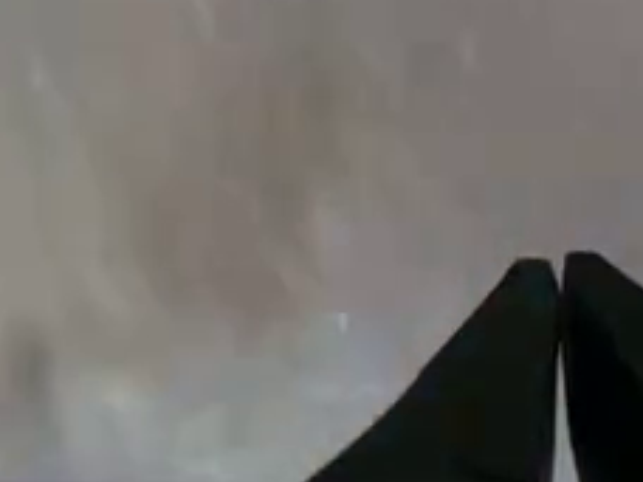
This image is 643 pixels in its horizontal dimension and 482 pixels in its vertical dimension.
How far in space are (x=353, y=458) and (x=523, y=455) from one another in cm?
1.1

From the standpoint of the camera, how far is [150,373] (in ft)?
0.480

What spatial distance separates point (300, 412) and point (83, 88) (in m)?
0.058

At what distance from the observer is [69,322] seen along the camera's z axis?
146 mm

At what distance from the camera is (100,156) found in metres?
0.140

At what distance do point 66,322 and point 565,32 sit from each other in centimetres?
8.5

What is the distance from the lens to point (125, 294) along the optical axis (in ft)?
0.473

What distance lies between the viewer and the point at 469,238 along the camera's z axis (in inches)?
5.38

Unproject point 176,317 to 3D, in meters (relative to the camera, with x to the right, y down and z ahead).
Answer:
(-0.021, 0.011, 0.144)

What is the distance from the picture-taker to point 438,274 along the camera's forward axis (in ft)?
0.454

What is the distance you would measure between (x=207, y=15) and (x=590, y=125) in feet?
0.191

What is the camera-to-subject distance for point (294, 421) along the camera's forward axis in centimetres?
14.5

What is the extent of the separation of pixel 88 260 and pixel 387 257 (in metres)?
0.044

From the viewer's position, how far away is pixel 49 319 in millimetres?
146

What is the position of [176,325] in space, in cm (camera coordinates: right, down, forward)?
(-2.1, 1.2, 14.4)

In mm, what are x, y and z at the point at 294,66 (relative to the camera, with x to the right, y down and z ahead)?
(-4, -26, 135)

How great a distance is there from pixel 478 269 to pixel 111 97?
59 millimetres

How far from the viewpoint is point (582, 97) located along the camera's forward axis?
13.0 centimetres
